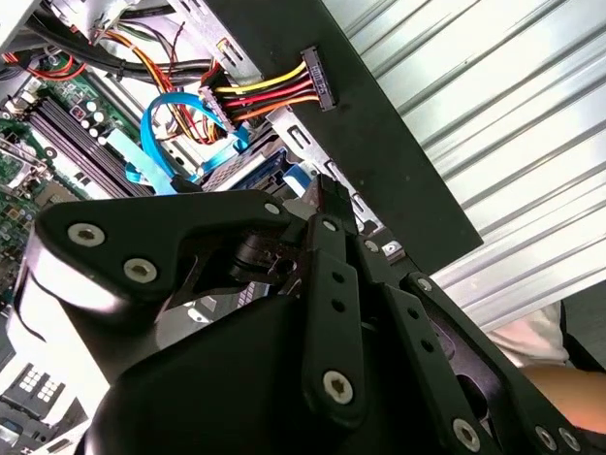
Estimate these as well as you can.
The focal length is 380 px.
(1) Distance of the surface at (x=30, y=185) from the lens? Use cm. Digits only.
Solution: 36.5
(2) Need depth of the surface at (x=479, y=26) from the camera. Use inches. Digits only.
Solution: 11.9
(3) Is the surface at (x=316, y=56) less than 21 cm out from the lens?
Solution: yes
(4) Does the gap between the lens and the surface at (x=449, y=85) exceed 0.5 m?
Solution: no
